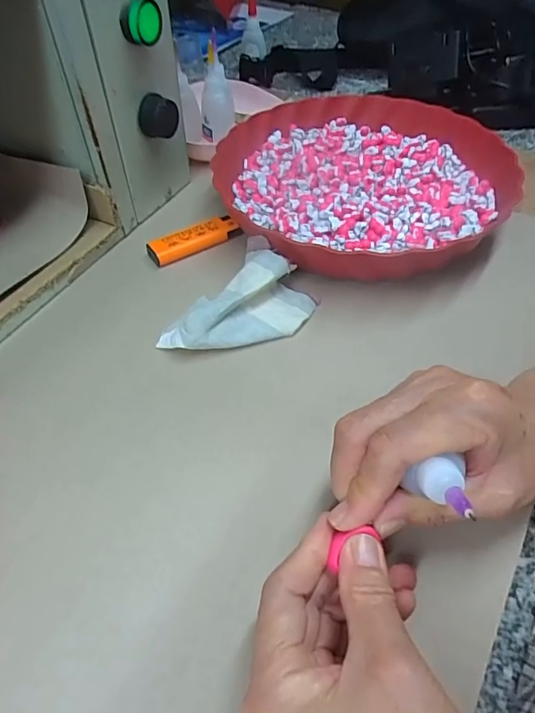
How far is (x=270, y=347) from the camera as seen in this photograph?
1.078 ft

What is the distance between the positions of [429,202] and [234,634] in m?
0.334

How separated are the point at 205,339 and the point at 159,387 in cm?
4.3

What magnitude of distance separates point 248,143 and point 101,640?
0.410 meters

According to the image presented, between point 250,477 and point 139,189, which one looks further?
point 139,189

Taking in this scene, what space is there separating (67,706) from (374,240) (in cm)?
33.6

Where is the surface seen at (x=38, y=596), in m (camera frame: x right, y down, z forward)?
(-0.111, 0.117, 0.235)

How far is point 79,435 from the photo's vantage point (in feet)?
0.944

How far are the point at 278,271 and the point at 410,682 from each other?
24.8 centimetres

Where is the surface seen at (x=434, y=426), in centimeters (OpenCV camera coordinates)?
(6.7, 2.8, 19.5)

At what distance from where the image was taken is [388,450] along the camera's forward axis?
19.8cm

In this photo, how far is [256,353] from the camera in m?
0.327

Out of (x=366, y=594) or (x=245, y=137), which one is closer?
(x=366, y=594)

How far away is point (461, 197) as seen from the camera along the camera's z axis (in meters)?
0.387

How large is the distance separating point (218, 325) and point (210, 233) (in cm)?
11.4

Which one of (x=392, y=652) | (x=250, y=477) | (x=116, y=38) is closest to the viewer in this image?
(x=392, y=652)

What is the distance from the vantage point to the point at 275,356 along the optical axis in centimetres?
32.4

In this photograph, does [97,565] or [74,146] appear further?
[74,146]

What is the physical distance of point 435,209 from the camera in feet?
1.254

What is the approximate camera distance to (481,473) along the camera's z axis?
0.209 m

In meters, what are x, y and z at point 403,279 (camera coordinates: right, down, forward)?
(0.102, -0.058, 0.360)

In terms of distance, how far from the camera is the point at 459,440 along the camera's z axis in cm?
19.4

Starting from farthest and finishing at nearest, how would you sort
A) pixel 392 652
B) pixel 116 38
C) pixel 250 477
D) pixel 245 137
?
pixel 245 137 > pixel 116 38 > pixel 250 477 > pixel 392 652
